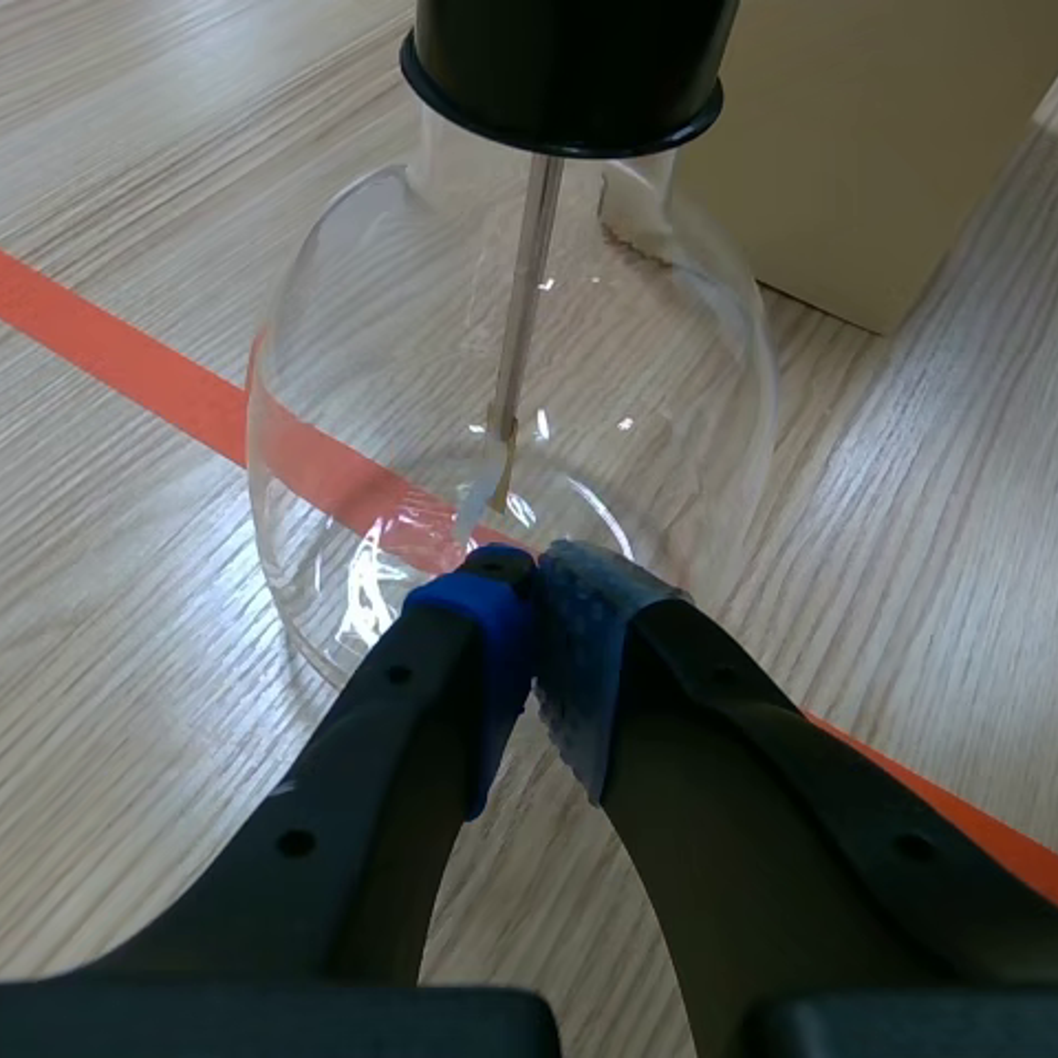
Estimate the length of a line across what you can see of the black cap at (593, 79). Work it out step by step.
True span: about 3.6 cm
Opposite edges: (406, 79), (717, 79)
Span in pixels = 717 - 406 = 311 px
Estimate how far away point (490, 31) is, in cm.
9.1
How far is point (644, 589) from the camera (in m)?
0.104
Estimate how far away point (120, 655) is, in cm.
18.3
